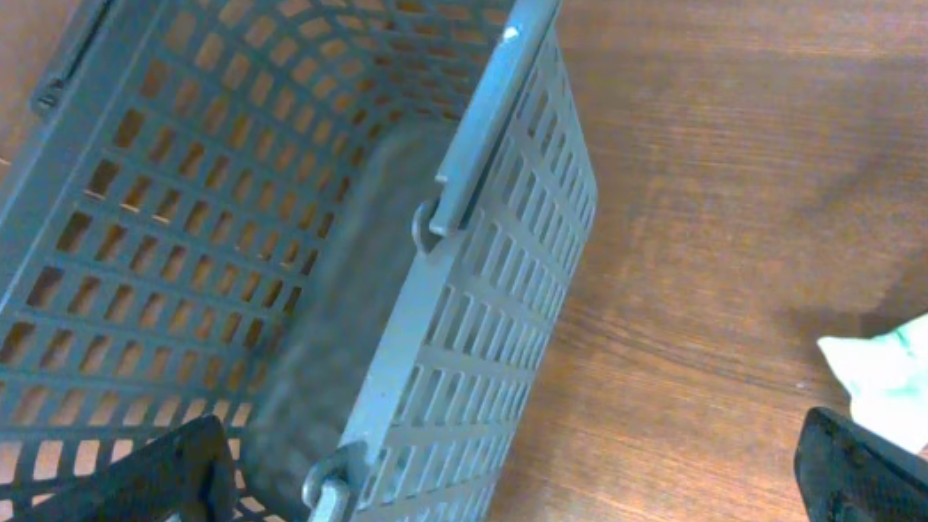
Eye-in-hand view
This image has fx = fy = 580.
Q1. In order to align with the grey basket seen at (274,249), should the arm translate left or right? Answer in a sentence.
A1. Compared with the jaws, the grey basket seen at (274,249) is off to the left.

Q2. What forward distance along the approach axis separates the fingertips from the grey basket seen at (274,249) (meters)? Answer in a sentence.
A2. Only counting the approach direction, the grey basket seen at (274,249) is forward of the fingertip plane by 0.361 m.

